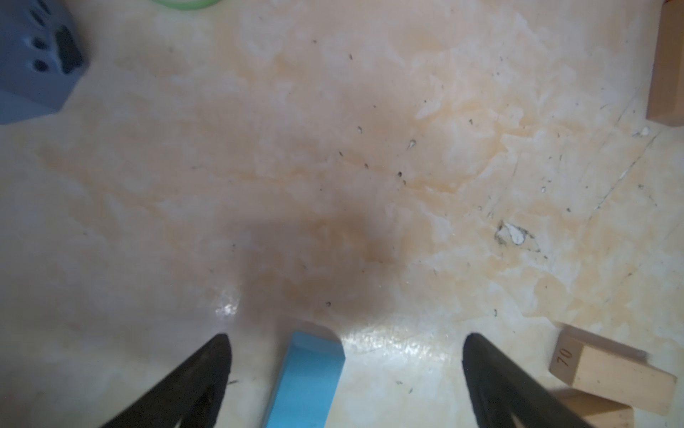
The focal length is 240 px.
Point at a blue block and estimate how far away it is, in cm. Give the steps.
Pixel: (302, 396)
Edges: (279, 378), (334, 395)
Apparent size = sqrt((334 - 279)^2 + (395 - 378)^2) = 58 px
True size: about 2.9 cm
Depth = focal length * true size / apparent size = 240 * 2.9 / 58 = 12.0 cm
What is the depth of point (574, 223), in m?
0.155
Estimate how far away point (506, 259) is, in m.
0.148
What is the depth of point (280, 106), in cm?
12.8
